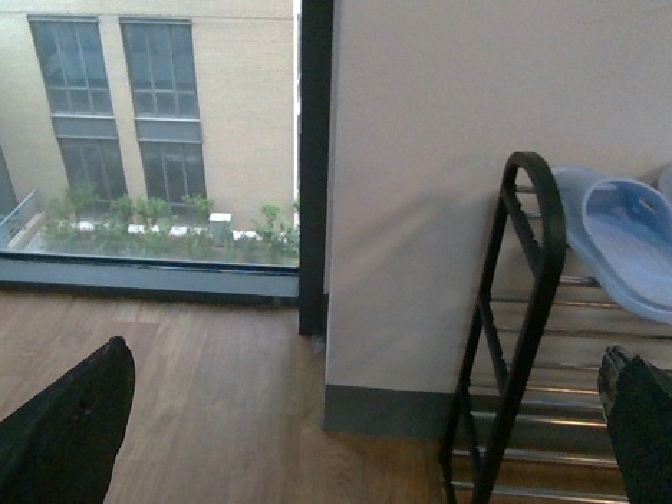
- Range to point (470, 165)?
- Approximately 25.0 inches.
- camera to point (42, 364) distance pls
- Approximately 39.9 inches.
- Report the depth value at point (257, 465).
- Approximately 34.3 inches.
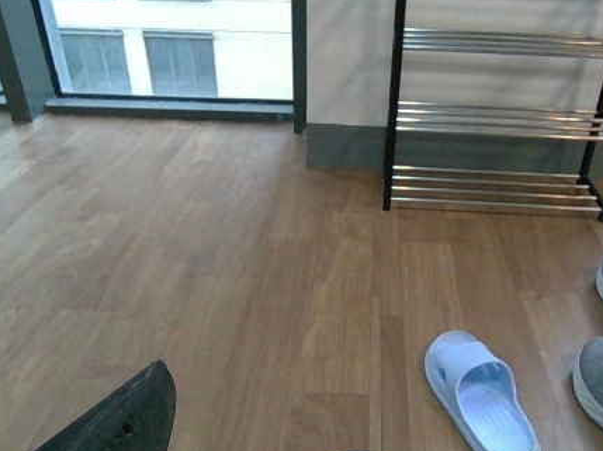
- Range to point (250, 367)?
- Approximately 31.8 inches.
- camera to point (38, 31) distance pls
- Approximately 69.7 inches.
- Report the depth value at point (492, 295).
- Approximately 36.7 inches.
